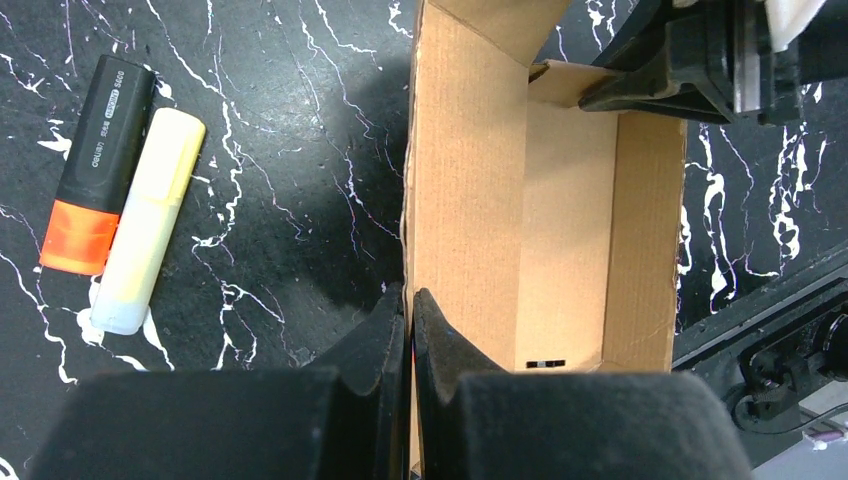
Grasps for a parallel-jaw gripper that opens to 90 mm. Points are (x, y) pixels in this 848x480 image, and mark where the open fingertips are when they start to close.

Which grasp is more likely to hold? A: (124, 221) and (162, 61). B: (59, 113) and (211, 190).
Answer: B

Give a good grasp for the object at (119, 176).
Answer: [[42, 175], [200, 224]]

